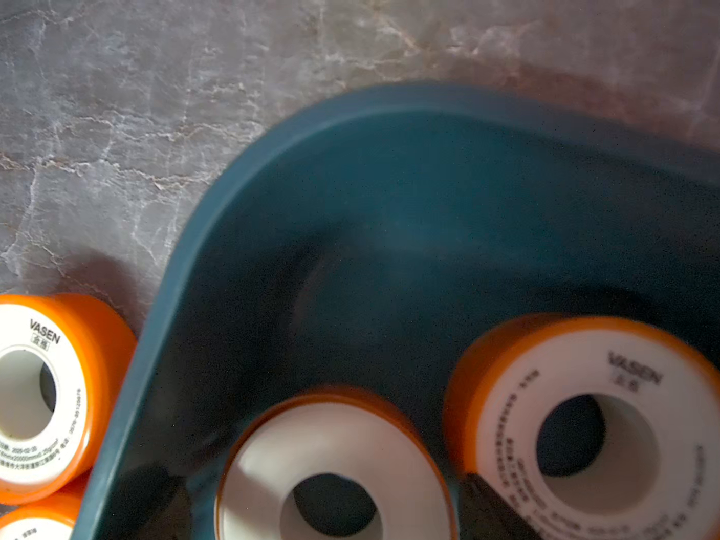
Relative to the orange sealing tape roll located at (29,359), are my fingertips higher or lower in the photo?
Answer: lower
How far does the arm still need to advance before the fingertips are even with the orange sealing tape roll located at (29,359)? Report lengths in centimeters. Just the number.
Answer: 5.2
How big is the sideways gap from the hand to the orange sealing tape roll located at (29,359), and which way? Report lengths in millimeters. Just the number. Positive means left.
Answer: +118
